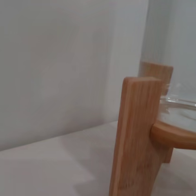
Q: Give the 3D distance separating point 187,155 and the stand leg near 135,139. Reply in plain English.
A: Going straight from point 187,155 to the stand leg near 135,139 covers 21 centimetres.
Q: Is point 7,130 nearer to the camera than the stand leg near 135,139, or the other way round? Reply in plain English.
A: Between the stand leg near 135,139 and point 7,130, the lens is nearest to the stand leg near 135,139.
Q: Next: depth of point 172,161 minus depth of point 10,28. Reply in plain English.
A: With point 10,28 set to zero depth, point 172,161 sits at 5 centimetres.
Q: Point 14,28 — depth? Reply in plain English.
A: From the viewpoint of this photo, point 14,28 is 32 centimetres away.
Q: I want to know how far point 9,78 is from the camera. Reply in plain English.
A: By my estimate, point 9,78 is 34 centimetres from the camera.
